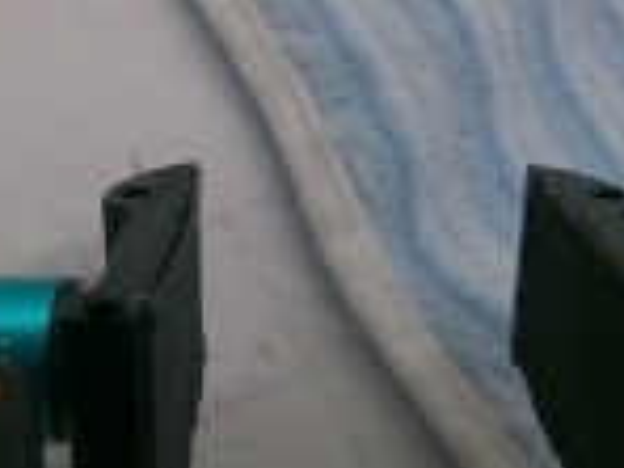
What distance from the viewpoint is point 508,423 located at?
11.9 centimetres

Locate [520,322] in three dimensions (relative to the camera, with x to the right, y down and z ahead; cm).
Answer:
(2.7, 1.1, 11.9)

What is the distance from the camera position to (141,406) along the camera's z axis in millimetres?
71

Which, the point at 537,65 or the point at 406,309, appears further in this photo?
the point at 537,65

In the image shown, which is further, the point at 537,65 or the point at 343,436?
the point at 537,65

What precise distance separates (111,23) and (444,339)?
6.8 centimetres

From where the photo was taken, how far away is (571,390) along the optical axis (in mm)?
90

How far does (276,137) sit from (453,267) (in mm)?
32

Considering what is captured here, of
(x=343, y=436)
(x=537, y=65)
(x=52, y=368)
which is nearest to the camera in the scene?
(x=52, y=368)

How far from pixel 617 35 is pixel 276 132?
0.224 feet

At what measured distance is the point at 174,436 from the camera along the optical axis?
0.080 metres

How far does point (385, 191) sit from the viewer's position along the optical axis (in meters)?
0.133

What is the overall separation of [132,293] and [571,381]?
44 mm

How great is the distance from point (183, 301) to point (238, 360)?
33 millimetres

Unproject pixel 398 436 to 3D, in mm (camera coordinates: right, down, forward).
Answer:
(11, 25, 115)

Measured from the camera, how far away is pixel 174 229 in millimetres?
86

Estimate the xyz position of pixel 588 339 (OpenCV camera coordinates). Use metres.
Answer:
(0.026, 0.010, 0.087)

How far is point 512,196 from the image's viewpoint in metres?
0.138

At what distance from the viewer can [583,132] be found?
14.8cm

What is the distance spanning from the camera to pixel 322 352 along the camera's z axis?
118 mm

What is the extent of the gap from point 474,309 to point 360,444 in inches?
1.02

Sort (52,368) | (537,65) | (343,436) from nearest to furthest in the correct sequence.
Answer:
(52,368)
(343,436)
(537,65)

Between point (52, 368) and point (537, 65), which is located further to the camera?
point (537, 65)
